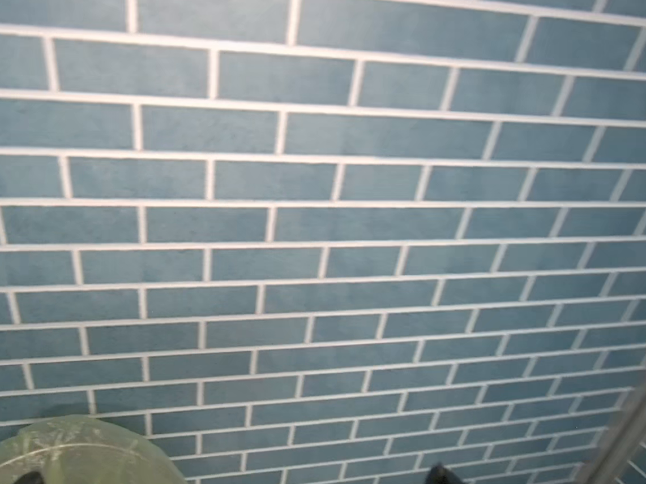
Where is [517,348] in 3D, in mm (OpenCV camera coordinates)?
(255, 139, 593)

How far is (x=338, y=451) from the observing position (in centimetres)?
55.8

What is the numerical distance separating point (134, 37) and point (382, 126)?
0.23m

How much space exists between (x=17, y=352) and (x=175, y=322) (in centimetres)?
16.6

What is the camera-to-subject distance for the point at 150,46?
0.28 meters

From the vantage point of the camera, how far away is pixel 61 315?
333mm

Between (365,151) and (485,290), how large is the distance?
247mm

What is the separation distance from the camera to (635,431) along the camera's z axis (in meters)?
0.74

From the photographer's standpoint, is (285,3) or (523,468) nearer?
(285,3)

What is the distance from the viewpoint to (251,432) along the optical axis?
0.49m

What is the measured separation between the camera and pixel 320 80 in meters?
0.34

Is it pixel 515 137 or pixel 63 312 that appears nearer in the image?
pixel 63 312

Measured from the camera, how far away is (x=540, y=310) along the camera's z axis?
0.58 metres

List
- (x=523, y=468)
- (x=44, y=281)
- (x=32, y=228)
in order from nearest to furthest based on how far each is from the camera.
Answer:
(x=32, y=228), (x=44, y=281), (x=523, y=468)

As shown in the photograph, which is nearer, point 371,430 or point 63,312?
point 63,312

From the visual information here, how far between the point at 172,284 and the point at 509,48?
14.73 inches

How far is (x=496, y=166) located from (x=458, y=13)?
0.493 ft

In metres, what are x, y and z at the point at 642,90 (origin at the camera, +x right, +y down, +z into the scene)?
(0.305, -0.139, 0.479)

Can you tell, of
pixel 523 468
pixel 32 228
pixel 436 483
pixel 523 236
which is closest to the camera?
pixel 436 483

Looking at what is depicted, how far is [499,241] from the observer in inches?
19.62

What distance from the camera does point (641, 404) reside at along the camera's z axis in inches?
28.93

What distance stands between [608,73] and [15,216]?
1.882ft

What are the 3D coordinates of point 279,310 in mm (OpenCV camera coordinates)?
(-51, 74, 427)
